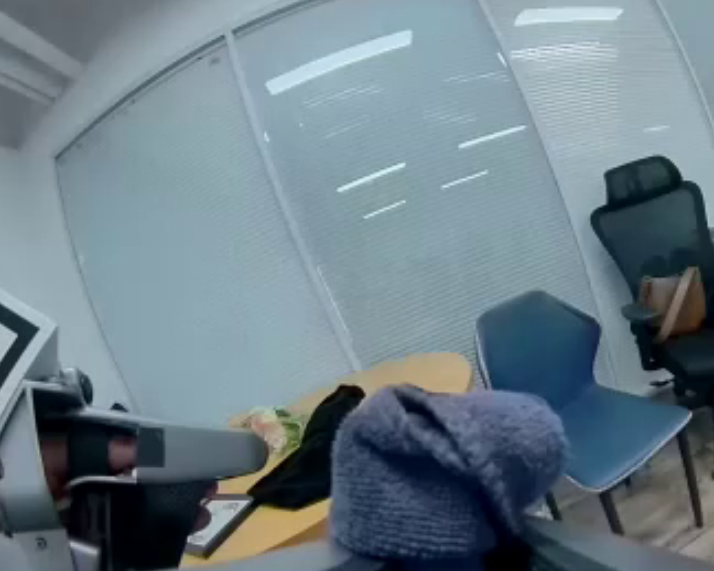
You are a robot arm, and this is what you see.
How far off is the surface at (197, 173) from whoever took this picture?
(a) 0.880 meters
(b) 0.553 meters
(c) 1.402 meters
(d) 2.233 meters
(c) 1.402 meters
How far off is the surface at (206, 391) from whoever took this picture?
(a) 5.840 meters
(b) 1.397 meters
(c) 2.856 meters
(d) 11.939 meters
(b) 1.397 meters
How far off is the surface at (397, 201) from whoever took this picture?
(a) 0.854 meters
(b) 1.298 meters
(b) 1.298 meters
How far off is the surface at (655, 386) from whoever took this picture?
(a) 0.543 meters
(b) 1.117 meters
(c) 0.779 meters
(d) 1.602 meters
(b) 1.117 meters
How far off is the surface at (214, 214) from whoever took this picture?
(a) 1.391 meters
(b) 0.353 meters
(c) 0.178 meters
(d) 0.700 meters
(a) 1.391 meters
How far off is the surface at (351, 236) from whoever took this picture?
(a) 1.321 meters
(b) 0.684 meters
(a) 1.321 meters
